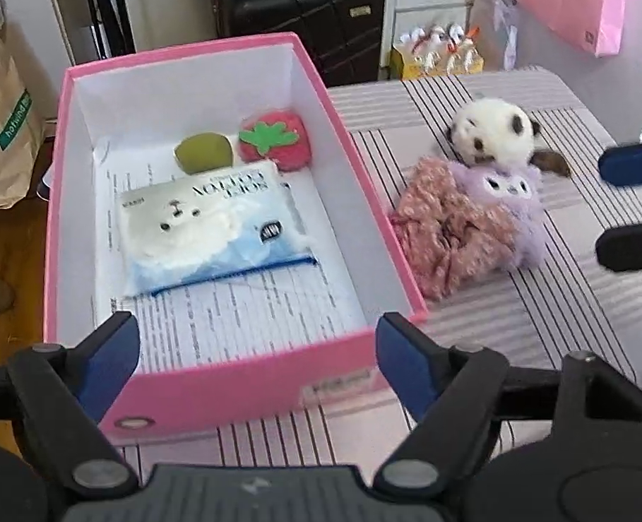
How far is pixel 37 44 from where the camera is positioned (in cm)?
113.1

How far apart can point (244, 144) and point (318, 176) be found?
0.077 metres

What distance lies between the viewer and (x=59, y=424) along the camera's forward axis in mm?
73

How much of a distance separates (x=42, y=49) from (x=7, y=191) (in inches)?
16.18

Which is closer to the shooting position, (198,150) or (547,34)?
(198,150)

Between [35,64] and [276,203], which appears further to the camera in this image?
[35,64]

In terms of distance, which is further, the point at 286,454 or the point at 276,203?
the point at 276,203

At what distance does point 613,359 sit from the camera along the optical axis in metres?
0.384

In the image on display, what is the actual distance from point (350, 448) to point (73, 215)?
25.6 centimetres

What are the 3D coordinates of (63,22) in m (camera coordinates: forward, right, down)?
(1.117, -0.643, -0.595)

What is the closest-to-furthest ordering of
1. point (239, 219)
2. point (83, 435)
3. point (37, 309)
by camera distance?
point (83, 435) → point (239, 219) → point (37, 309)

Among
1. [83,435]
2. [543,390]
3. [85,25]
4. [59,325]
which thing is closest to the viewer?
[83,435]

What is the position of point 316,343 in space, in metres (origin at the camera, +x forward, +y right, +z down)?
(0.263, -0.002, 0.041)

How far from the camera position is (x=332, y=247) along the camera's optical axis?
0.429 meters

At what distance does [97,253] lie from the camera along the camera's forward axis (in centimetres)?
41.1

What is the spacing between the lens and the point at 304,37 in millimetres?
1015

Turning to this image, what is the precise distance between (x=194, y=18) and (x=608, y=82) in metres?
0.989

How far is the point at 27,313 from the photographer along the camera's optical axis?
1096 millimetres

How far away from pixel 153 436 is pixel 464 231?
10.84 inches

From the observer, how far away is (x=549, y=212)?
472 millimetres

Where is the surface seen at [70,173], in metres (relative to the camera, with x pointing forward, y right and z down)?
(0.364, -0.189, -0.064)

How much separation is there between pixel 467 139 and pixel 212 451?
329mm

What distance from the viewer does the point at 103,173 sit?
46.1 centimetres
